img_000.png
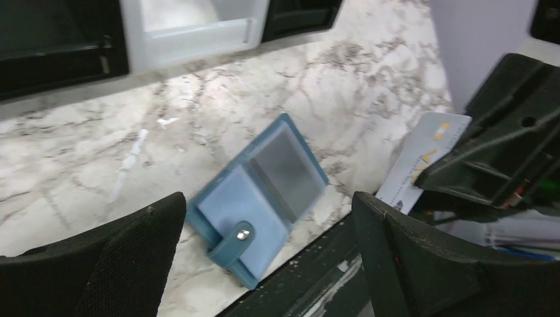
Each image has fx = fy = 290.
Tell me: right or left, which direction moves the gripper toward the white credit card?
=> Right
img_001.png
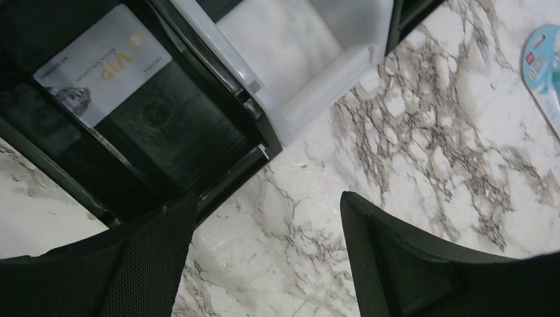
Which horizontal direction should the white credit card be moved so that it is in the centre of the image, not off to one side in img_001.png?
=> Right
